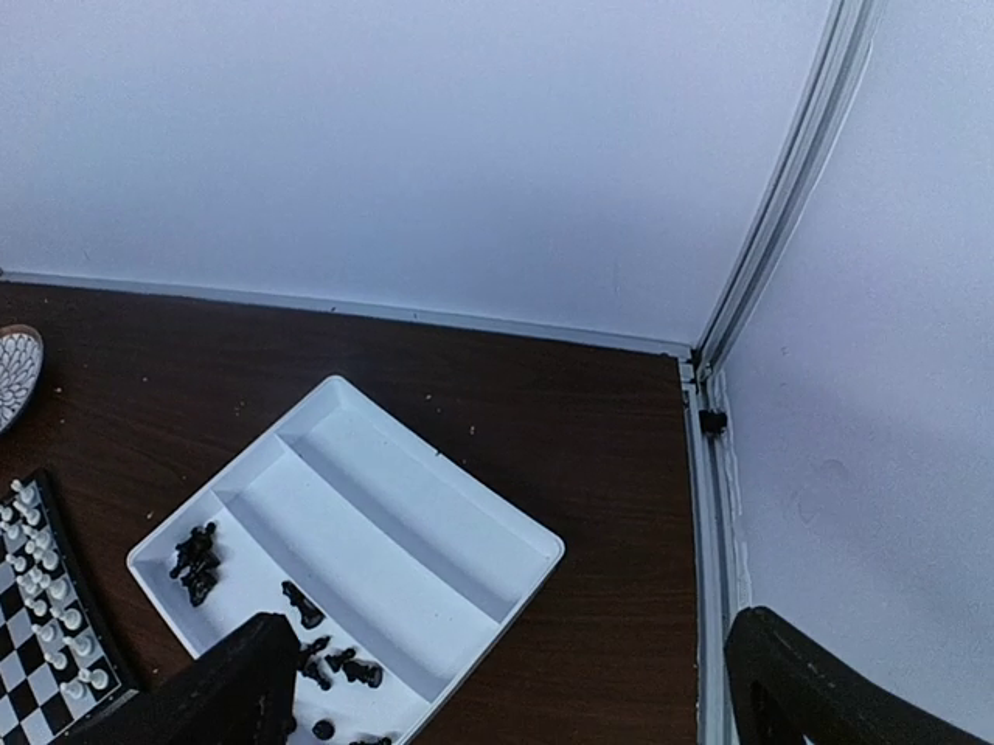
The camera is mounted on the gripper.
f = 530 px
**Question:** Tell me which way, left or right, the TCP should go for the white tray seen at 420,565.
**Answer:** It's left for the white tray seen at 420,565.

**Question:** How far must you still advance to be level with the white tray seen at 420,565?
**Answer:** Something like 0.254 m.

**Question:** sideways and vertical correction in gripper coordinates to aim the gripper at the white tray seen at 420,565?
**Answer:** Go 0.073 m left and 0.231 m down.

